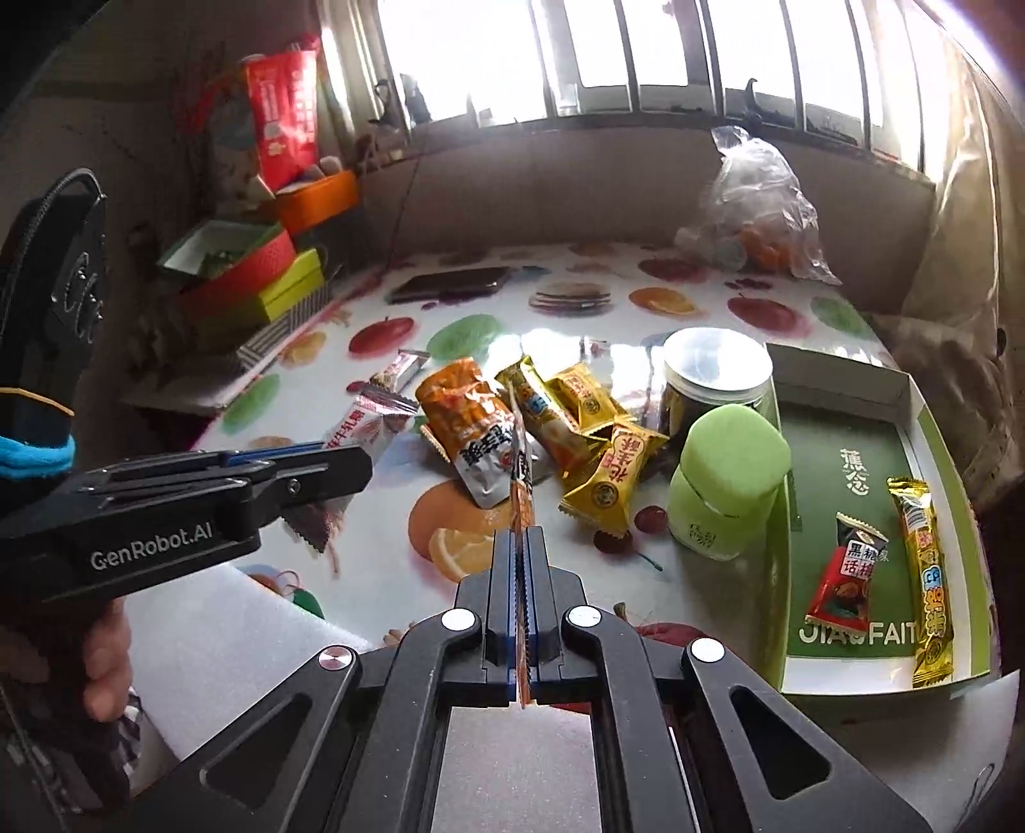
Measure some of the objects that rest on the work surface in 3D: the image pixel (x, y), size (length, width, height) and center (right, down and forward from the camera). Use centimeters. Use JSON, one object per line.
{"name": "green plastic bottle", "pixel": [732, 467], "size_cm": [5.1, 4.9, 6.6], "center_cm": [10.5, 3.8, 17.1]}

